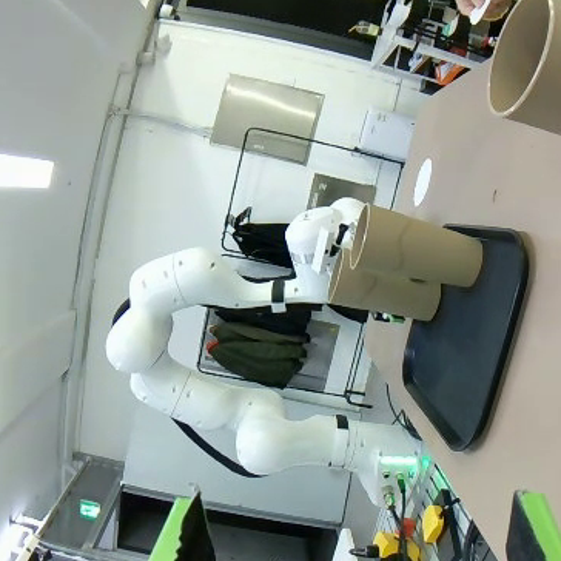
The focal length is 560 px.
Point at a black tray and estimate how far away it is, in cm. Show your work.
Pixel: (456, 352)
Opposite edges: (434, 424), (495, 228)
Size in the image = √((495 - 434)² + (424 - 228)²) = 205 px
Actual size ≈ 26.5 cm
Depth = focal length · actual size / size in the image = 560 · 26.5 / 205 = 72.4 cm
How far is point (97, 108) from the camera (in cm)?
341.4
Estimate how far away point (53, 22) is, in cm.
240.5
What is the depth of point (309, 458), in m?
1.12
